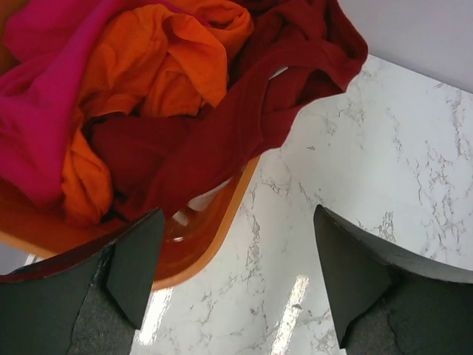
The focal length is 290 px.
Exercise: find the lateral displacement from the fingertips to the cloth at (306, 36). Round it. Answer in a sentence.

Relative to the jaws, the side-to-side position of the cloth at (306, 36) is 6 centimetres right.

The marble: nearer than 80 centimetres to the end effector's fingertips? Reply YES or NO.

YES.

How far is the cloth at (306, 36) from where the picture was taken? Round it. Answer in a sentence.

In camera coordinates, the cloth at (306, 36) has a depth of 26 centimetres.

